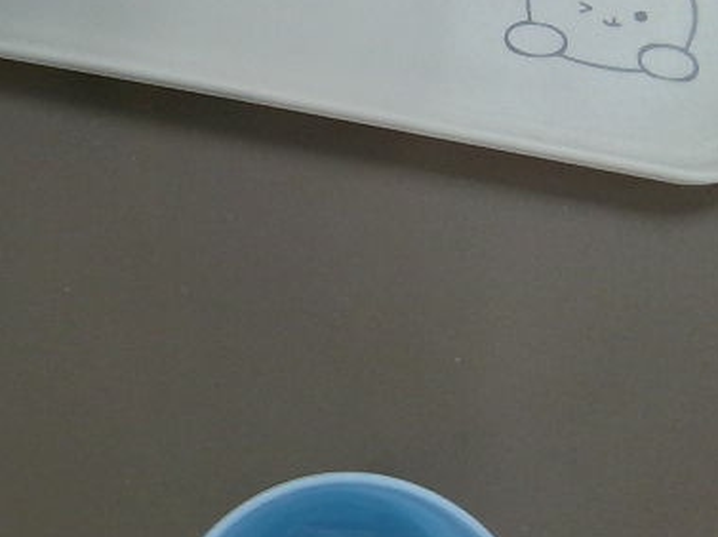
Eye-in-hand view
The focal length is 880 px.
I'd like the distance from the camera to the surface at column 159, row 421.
256 millimetres
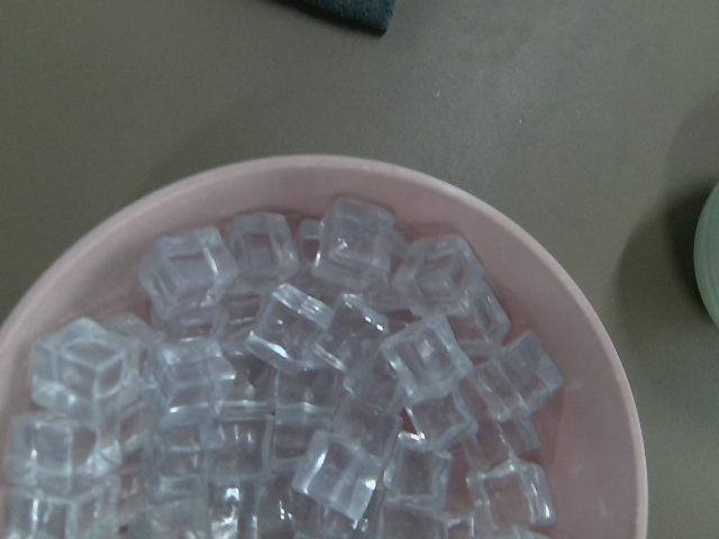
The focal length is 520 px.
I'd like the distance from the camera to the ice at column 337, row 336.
187 millimetres
